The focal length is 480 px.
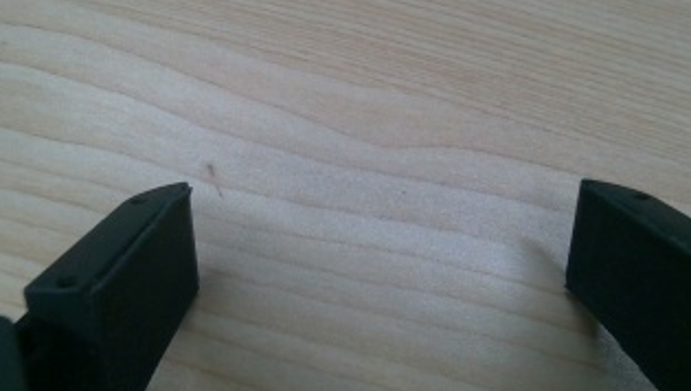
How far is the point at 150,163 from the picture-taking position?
138 mm

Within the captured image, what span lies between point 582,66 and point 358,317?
108 millimetres

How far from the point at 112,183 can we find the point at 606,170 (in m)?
0.146

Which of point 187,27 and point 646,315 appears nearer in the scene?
point 646,315

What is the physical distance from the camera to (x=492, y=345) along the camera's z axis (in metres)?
0.127

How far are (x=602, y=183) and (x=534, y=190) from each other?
0.156ft

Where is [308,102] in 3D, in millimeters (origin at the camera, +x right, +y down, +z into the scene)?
(-12, -29, 146)

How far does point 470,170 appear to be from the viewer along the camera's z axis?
0.141 metres

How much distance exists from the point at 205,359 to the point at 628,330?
9.6 cm

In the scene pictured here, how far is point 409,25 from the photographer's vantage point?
15.6 centimetres

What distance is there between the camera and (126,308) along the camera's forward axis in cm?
7.0

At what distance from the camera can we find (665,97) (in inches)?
5.94

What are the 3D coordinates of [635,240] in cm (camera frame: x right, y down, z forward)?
(4.9, 0.8, 8.1)

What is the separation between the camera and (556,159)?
14.3 cm

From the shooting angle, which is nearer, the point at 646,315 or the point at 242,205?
the point at 646,315

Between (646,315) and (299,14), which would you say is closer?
(646,315)

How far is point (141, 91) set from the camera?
0.476ft

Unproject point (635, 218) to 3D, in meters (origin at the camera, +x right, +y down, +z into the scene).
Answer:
(0.049, 0.004, 0.081)

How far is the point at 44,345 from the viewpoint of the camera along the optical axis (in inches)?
2.48

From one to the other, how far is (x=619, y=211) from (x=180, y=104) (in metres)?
0.120

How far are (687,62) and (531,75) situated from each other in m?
0.054
